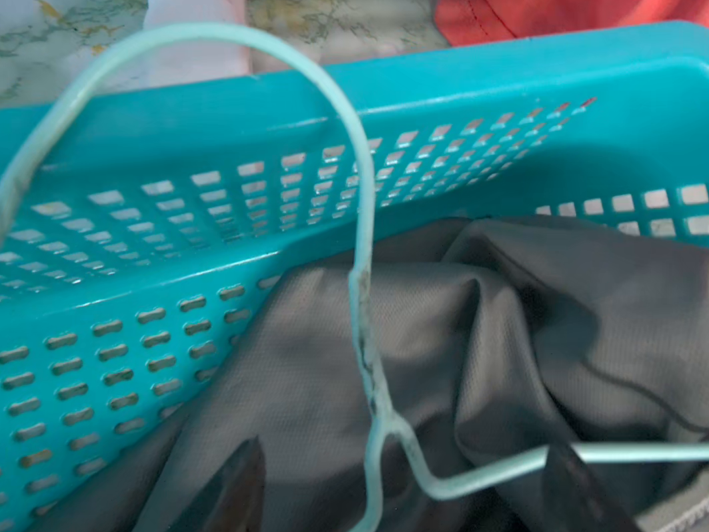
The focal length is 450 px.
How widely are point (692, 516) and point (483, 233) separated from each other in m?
0.104

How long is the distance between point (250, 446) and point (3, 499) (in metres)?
0.137

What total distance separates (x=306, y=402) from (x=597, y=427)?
0.337ft

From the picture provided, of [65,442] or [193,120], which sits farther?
[65,442]

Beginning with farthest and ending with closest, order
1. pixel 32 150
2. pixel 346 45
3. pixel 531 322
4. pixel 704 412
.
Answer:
pixel 346 45
pixel 531 322
pixel 704 412
pixel 32 150

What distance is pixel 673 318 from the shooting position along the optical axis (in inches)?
5.21

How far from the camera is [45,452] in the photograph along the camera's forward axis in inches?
7.16

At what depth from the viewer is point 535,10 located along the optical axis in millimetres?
203

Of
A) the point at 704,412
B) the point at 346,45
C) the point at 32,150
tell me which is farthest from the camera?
the point at 346,45

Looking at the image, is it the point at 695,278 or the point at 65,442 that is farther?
the point at 65,442

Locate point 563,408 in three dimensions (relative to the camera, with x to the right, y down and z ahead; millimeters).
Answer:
(74, 46, 158)

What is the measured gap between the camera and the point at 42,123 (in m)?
0.089

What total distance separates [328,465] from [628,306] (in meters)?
0.117

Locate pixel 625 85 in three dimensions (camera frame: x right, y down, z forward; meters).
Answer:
(0.086, -0.054, 0.129)

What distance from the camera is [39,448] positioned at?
7.14 inches

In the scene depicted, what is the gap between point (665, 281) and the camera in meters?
0.136

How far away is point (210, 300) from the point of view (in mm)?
191

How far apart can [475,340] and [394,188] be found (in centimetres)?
6.1

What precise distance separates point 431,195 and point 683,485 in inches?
5.07

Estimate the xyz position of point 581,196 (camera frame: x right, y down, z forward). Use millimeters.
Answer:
(102, -29, 189)

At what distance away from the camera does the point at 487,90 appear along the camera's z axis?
0.370ft

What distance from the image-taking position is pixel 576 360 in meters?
0.148

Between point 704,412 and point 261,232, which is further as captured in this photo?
point 261,232
